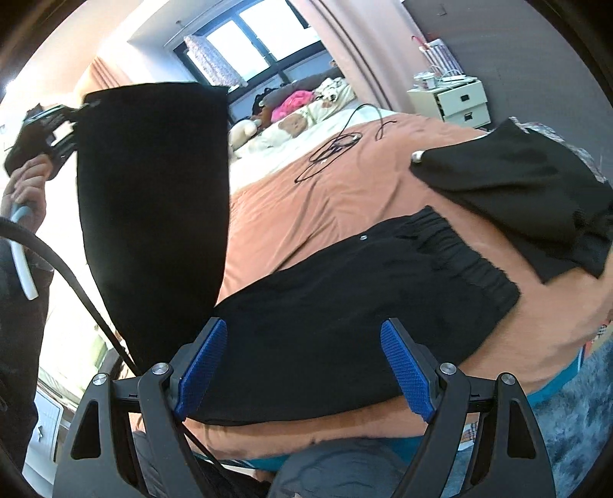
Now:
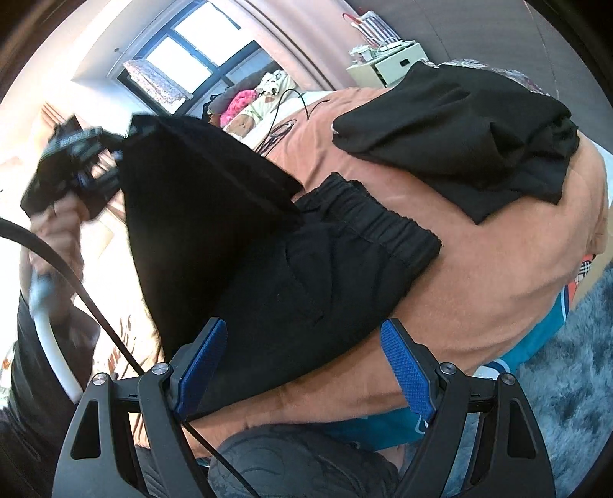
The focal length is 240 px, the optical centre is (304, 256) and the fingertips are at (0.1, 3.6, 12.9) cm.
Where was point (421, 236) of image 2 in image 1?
[510, 287]
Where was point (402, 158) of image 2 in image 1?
[495, 211]
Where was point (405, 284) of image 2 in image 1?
[491, 323]
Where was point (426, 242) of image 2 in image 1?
[513, 293]
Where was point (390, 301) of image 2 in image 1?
[480, 336]
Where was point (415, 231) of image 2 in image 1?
[506, 282]
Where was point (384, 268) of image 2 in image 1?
[483, 309]
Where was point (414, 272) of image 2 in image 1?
[500, 316]
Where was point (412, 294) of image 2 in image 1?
[493, 333]
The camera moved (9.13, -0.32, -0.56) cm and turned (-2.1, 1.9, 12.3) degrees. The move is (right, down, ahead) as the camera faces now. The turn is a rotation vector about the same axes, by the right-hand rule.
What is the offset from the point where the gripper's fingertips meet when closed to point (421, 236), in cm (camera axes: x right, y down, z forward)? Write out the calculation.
In image 1: (510, 287)
Lens distortion: too large to triangulate
Estimated depth ~ 17.8 cm
Right of the camera ~ 9.5 cm
Down from the camera ~ -1.6 cm
From the fingertips = (right, down, depth) - fingertips = (9.5, -1.6, 17.8) - (0.1, 3.6, 12.9) = (9.4, -5.2, 4.9) cm
If I closed now, would that point be between the fingertips? no
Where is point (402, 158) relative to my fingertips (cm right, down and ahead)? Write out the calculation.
In image 1: (495, 211)
Lens distortion: too large to triangulate
Estimated depth ~ 23.3 cm
Right of the camera ~ 10.7 cm
Down from the camera ~ -10.8 cm
From the fingertips = (right, down, depth) - fingertips = (10.7, -10.8, 23.3) - (0.1, 3.6, 12.9) = (10.6, -14.4, 10.4) cm
If I closed now, would that point be between the fingertips? no
